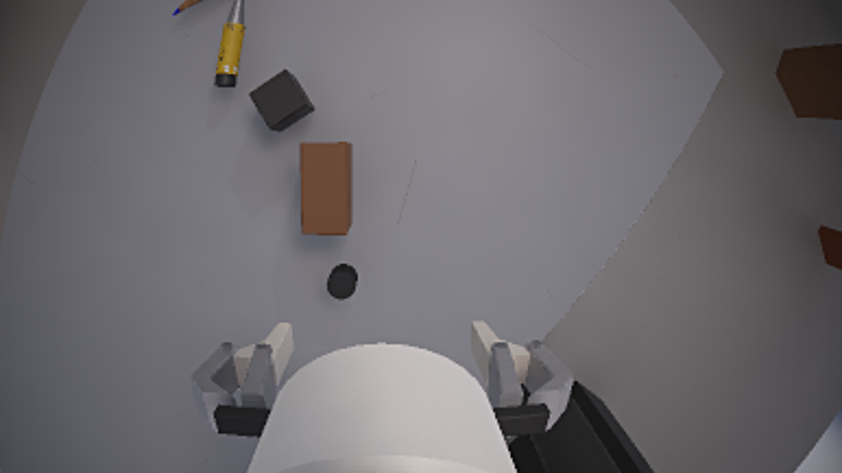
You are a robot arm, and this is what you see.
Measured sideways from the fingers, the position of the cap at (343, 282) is 1 in to the left.
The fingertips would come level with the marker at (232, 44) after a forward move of 5 in.
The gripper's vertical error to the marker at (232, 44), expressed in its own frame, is 7 in up.
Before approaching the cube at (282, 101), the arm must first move 3 in to the left and 5 in up.
